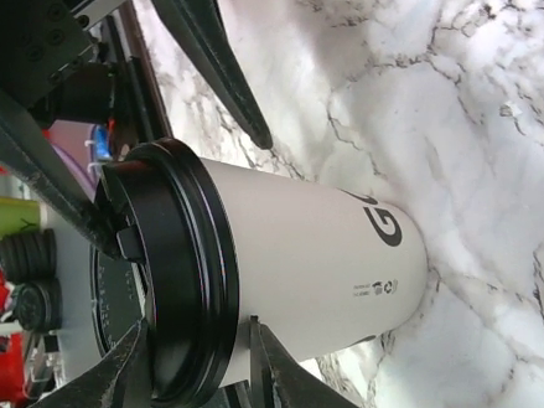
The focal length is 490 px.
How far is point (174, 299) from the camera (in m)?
0.132
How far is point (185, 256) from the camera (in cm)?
13.5
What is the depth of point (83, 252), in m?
0.677
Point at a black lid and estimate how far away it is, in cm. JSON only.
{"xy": [161, 195], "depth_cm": 14.0}
